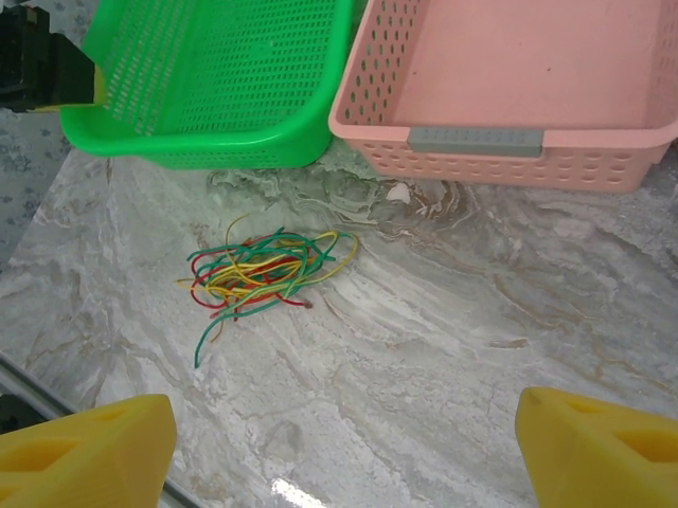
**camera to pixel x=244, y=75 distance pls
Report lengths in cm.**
about 48.1 centimeters

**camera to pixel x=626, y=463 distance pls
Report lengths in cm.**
about 6.1 centimeters

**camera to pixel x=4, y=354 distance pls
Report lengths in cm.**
about 49.8 centimeters

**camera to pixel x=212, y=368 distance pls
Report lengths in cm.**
about 36.7 centimeters

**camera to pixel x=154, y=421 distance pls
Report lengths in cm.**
about 8.6 centimeters

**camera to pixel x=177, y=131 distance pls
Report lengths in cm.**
about 49.3 centimeters

